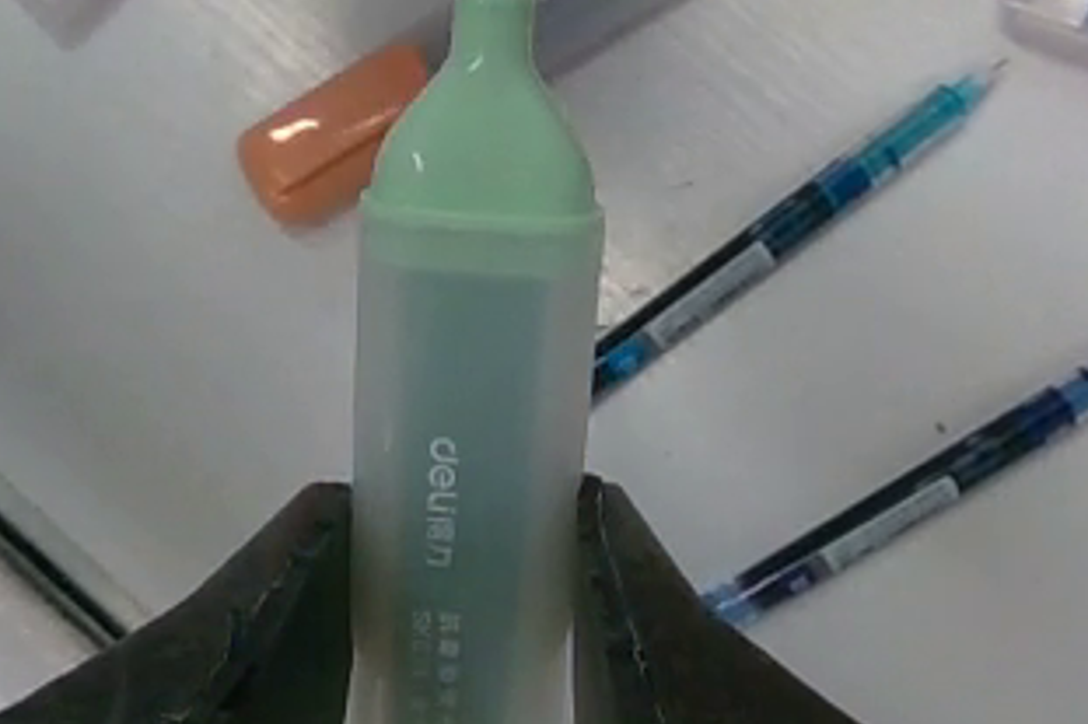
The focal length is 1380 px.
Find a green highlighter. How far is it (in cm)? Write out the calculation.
Position in the image: (474, 302)
Edges: (354, 408), (584, 424)
Span in pixels = sqrt((584 - 354)**2 + (424 - 408)**2) = 231 px
Physical span ~ 2.3 cm
Depth = focal length * physical span / span in pixels = 1380 * 2.3 / 231 = 13.7 cm
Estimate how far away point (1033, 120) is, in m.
0.285
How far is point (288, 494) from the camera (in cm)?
29.4
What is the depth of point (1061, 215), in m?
0.282
